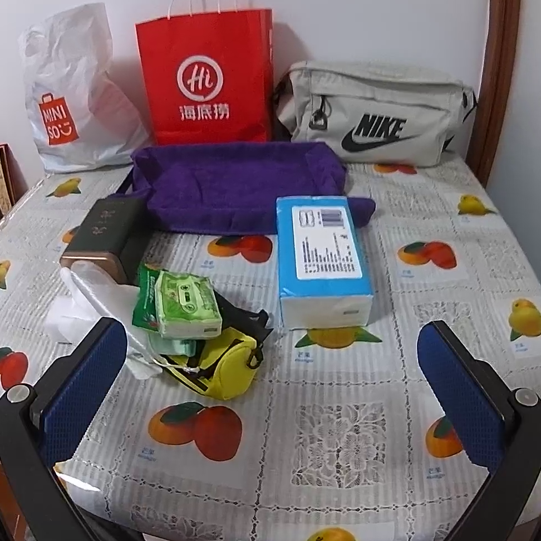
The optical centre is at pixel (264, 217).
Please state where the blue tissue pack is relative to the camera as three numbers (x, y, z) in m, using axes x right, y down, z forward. (0.049, 0.036, 0.341)
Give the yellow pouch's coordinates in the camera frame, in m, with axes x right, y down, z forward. (-0.042, 0.119, 0.269)
